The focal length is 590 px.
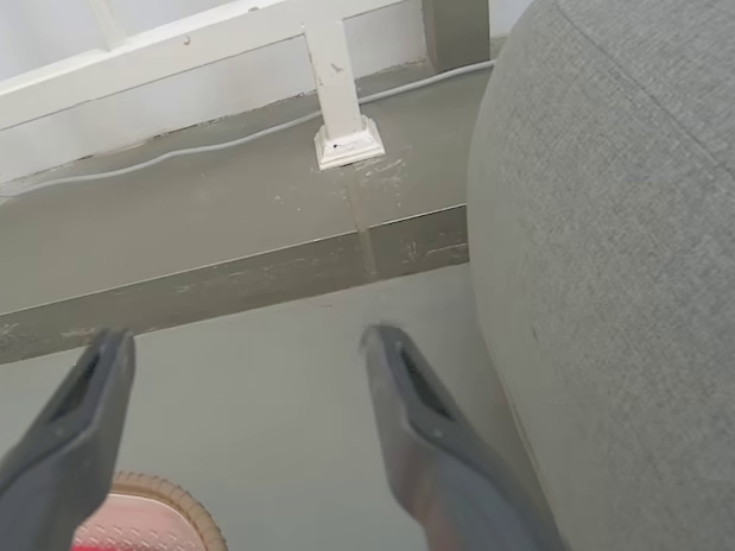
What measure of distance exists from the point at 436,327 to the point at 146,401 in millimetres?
292

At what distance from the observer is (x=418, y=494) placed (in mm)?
85

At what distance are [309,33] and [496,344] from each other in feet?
1.236

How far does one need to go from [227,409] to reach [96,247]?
0.269 m

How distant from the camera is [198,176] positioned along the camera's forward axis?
27.98 inches

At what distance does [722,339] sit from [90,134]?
2.869 feet

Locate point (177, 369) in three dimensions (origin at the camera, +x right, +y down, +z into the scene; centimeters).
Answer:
(-19.5, 9.9, 58.0)

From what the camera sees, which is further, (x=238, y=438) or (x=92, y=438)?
(x=238, y=438)

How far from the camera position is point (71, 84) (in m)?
0.559

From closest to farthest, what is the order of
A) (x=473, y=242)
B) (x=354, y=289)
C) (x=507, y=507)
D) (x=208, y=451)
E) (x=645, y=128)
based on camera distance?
(x=507, y=507) < (x=645, y=128) < (x=473, y=242) < (x=208, y=451) < (x=354, y=289)

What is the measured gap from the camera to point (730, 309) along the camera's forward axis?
175mm

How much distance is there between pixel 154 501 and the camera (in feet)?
0.962

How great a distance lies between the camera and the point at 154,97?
823mm

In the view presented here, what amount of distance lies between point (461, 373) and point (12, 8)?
2.461 ft

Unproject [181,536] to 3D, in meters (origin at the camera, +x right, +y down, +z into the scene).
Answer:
(-0.102, 0.147, 0.306)

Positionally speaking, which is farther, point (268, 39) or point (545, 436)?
point (268, 39)

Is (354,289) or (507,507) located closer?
(507,507)

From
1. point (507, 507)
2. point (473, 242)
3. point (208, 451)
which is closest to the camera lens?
point (507, 507)

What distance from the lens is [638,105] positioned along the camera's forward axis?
225 mm

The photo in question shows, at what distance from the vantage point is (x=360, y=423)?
0.506 meters

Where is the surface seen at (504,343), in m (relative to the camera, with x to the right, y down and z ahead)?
(0.075, 0.039, 0.355)

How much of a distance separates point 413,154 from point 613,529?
48.2 centimetres

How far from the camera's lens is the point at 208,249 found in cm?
60.0
